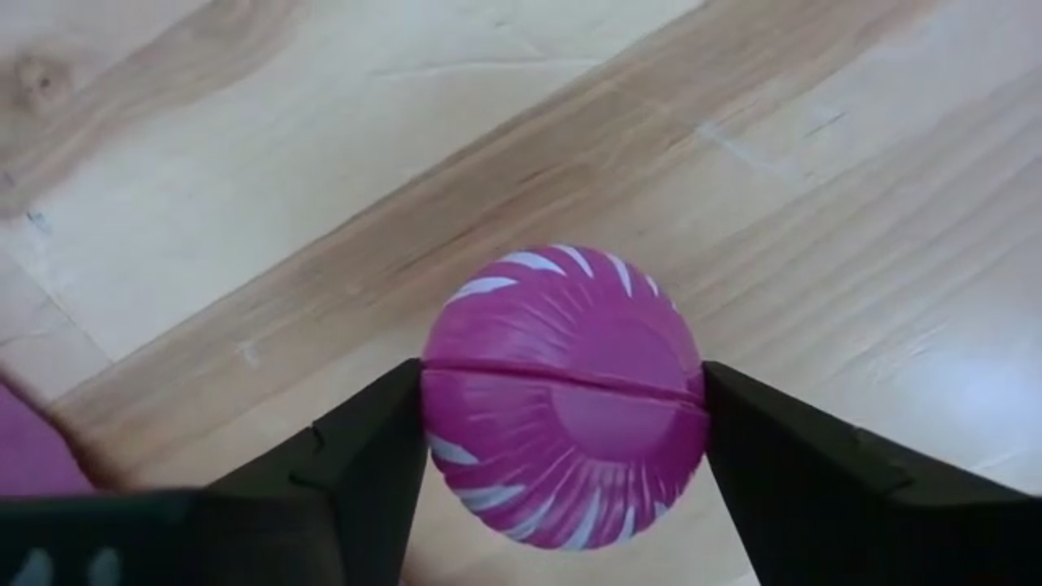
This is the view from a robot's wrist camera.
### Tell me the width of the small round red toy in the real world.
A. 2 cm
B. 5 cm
B

